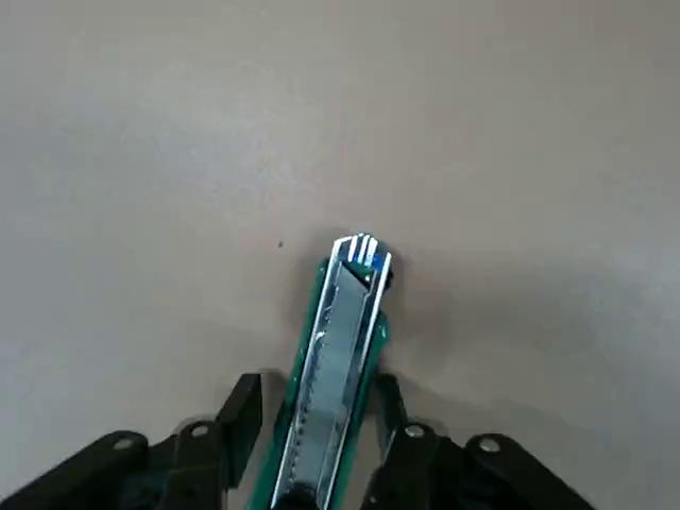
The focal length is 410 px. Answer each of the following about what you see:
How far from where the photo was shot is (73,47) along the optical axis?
158mm

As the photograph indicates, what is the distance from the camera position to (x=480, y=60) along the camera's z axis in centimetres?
14.6

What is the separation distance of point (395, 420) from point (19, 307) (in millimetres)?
159

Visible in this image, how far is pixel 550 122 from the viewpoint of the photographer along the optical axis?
145 millimetres

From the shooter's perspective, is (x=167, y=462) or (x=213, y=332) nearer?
(x=167, y=462)

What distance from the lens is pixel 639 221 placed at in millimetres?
145

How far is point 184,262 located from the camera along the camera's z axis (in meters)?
0.161

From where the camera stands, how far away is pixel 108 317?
0.165 m

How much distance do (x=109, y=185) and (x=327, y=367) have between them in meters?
0.110

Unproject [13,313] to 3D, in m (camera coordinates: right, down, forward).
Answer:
(-0.135, 0.022, 0.168)

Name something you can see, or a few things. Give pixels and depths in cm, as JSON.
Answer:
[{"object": "utility knife", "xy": [337, 372], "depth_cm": 14.6}]

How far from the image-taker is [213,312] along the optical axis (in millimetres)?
161

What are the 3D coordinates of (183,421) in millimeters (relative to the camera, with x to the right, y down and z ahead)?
(-64, 65, 165)

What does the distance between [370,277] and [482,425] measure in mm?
72

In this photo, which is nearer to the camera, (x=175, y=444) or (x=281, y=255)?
(x=175, y=444)

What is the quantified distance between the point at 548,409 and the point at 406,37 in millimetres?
146

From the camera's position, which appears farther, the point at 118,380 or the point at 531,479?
the point at 118,380

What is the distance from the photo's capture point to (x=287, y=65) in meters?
0.152
